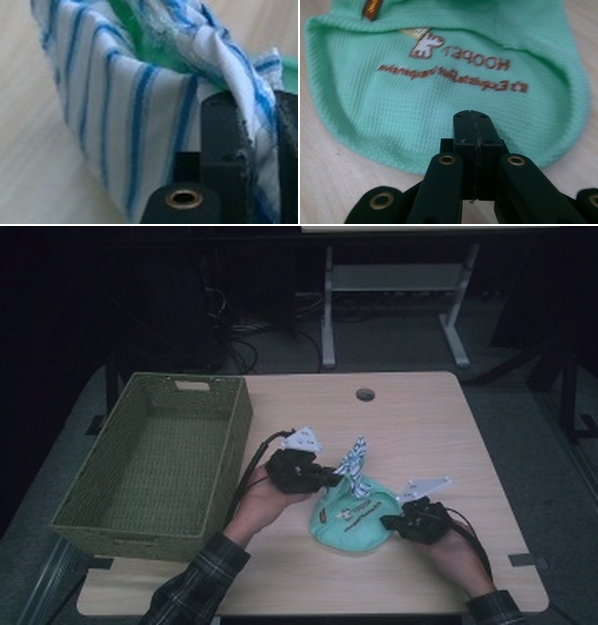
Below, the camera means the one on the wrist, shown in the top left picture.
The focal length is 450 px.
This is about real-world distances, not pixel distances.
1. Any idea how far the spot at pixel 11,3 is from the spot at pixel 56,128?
About 10.0 cm.
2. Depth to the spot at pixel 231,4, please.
About 29.7 cm.
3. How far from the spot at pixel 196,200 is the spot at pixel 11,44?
About 22.9 cm.
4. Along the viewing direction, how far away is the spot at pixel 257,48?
About 27.4 cm.
